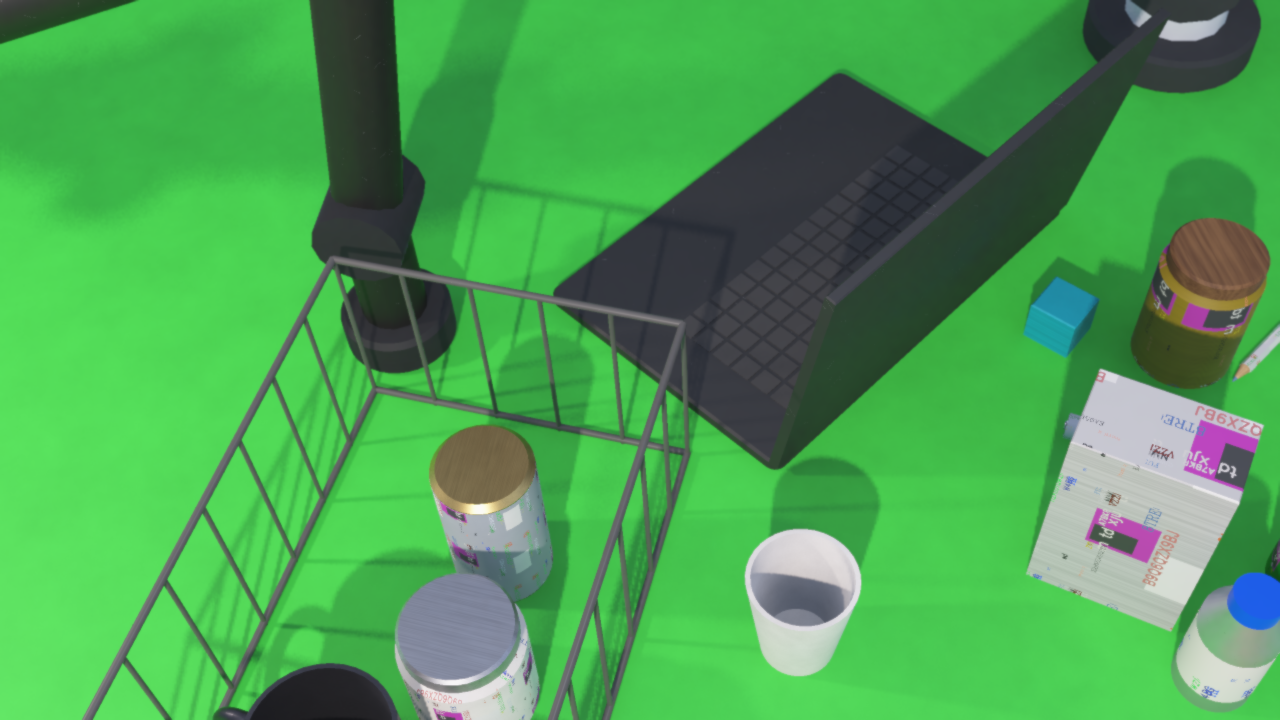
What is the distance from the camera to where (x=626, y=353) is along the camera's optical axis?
1.072m

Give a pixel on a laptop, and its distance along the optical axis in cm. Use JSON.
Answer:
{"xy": [817, 229], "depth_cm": 113.5}

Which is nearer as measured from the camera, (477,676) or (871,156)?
(477,676)

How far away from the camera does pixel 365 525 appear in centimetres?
100.2

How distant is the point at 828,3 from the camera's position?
52.07 inches

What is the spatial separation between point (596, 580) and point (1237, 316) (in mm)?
486

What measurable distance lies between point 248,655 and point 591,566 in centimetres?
23.2

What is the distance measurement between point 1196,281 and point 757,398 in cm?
30.7

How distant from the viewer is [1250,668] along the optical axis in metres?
0.842

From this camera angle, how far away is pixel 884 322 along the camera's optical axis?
0.945m

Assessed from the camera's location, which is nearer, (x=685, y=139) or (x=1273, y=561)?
(x=1273, y=561)

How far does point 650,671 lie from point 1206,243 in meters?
0.471

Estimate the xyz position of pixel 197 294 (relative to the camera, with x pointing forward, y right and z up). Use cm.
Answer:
(114.0, -35.1, 5.2)

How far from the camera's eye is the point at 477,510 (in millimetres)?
865

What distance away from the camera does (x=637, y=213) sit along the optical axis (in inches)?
46.15

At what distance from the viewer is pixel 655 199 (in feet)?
3.874

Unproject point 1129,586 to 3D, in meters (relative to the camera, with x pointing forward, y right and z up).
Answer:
(0.910, 0.309, -0.143)

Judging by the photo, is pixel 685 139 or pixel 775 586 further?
pixel 685 139
